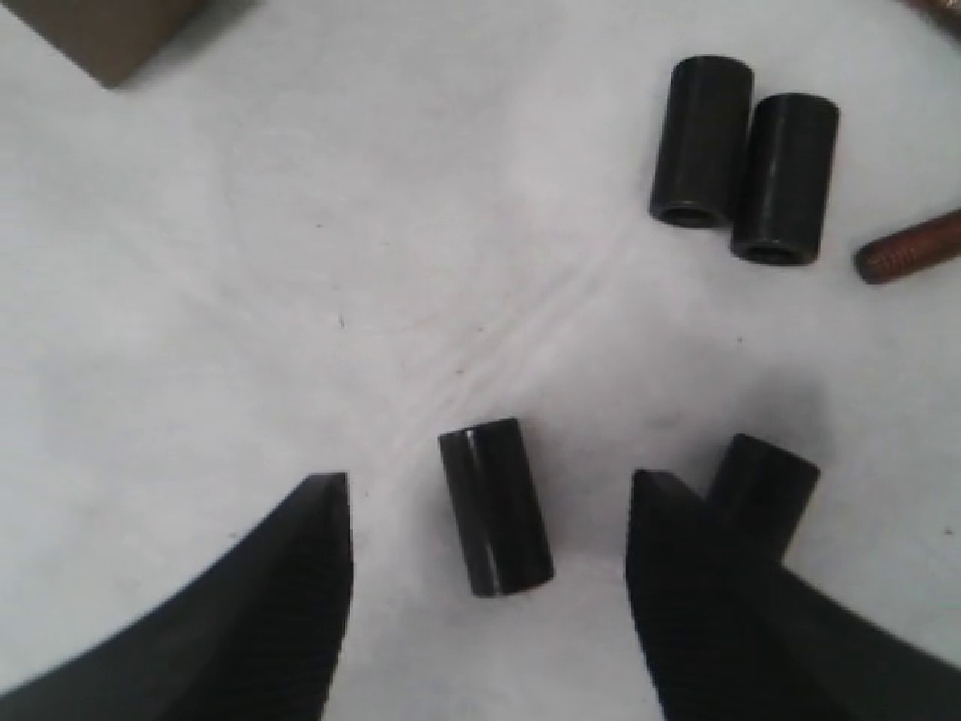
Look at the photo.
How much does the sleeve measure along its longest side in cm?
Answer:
3.3 cm
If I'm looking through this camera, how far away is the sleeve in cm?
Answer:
14.9 cm
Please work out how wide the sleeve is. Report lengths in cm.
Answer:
1.7 cm
